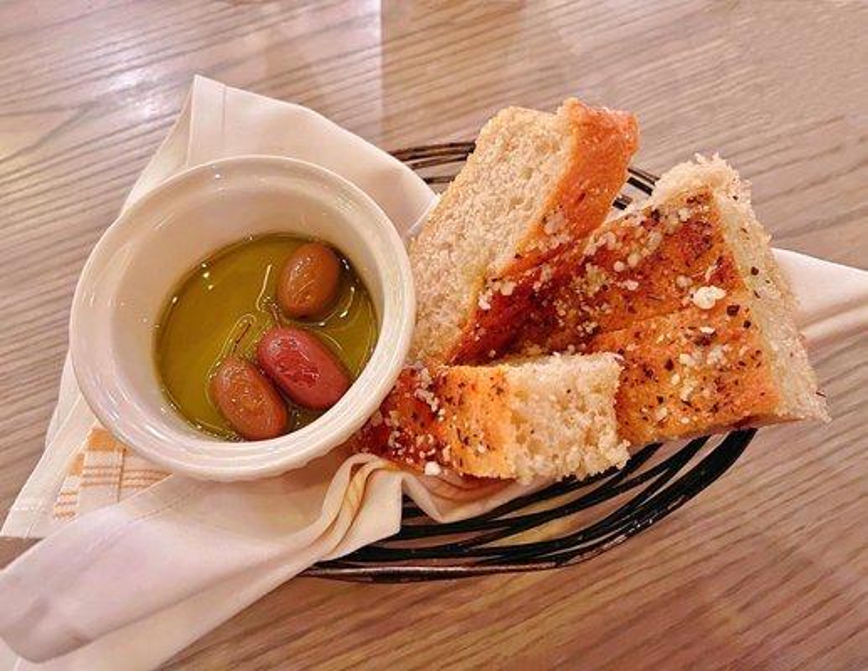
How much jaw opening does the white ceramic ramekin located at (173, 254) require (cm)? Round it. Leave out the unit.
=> 9
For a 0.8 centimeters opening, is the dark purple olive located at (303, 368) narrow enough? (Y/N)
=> N
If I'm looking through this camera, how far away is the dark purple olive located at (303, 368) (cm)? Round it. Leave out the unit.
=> 38
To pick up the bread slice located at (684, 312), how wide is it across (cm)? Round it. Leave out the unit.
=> 7
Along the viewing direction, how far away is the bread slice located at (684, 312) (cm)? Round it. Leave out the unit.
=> 38
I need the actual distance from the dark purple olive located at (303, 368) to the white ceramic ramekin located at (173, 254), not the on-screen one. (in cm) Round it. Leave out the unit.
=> 6
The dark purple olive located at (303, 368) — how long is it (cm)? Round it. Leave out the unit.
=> 3
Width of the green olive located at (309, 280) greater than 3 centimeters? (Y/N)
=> N
